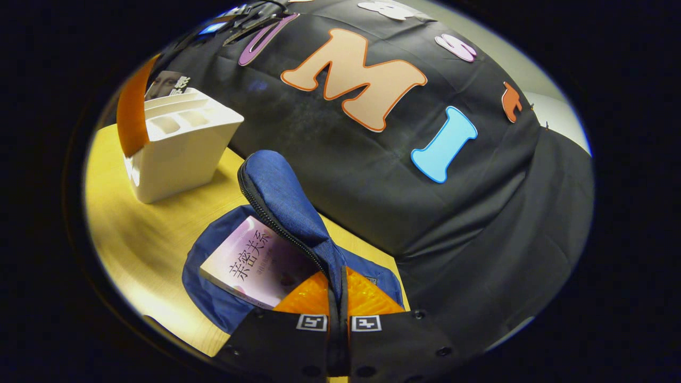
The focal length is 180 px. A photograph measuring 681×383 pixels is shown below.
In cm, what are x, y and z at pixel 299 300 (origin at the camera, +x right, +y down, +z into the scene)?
(-2.5, 7.1, 8.2)

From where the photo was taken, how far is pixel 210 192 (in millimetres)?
289

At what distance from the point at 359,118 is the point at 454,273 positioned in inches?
31.41

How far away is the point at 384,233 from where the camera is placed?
1.874 feet

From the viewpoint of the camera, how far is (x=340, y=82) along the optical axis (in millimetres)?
368

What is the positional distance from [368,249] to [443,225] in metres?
0.30

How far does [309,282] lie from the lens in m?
0.10

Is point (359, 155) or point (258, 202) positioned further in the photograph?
point (359, 155)

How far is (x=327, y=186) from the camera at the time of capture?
0.51 m

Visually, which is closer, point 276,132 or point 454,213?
point 276,132

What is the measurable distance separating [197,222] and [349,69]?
53.8 centimetres

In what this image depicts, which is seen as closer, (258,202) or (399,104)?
(258,202)

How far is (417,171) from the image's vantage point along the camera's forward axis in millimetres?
481

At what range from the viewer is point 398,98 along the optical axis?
390mm

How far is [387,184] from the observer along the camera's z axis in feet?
1.64

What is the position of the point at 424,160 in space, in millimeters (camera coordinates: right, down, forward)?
(256, -124, 469)

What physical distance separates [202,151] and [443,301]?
1.01m
